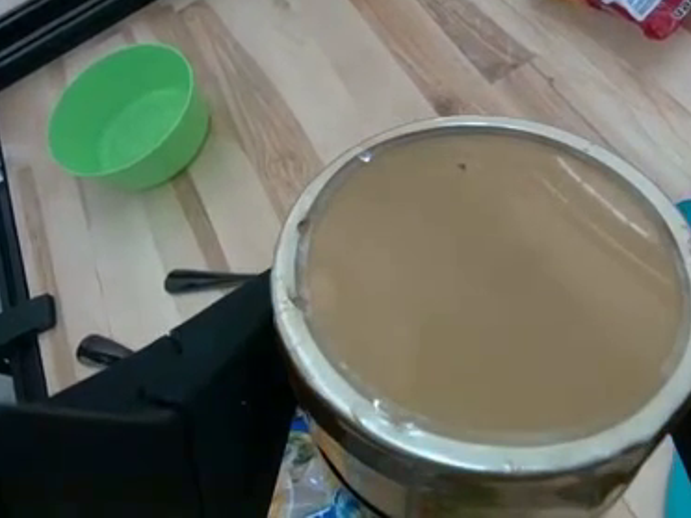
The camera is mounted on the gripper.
In a smallest-to-largest lineup, would putting the lid at pixel (491, 286) before the small green plastic bowl at pixel (129, 121) be a mistake? -> No
If the lid at pixel (491, 286) were dragged vertically to the bottom of the photo, would the bottom-left quarter contain it? -> No
If the photo were rotated 360 degrees, which side would the small green plastic bowl at pixel (129, 121) end up on, left or right? -> Left
From one position equally far from both, which of the small green plastic bowl at pixel (129, 121) or the lid at pixel (491, 286) would still fit entirely in the frame at a tighter zoom? -> The lid
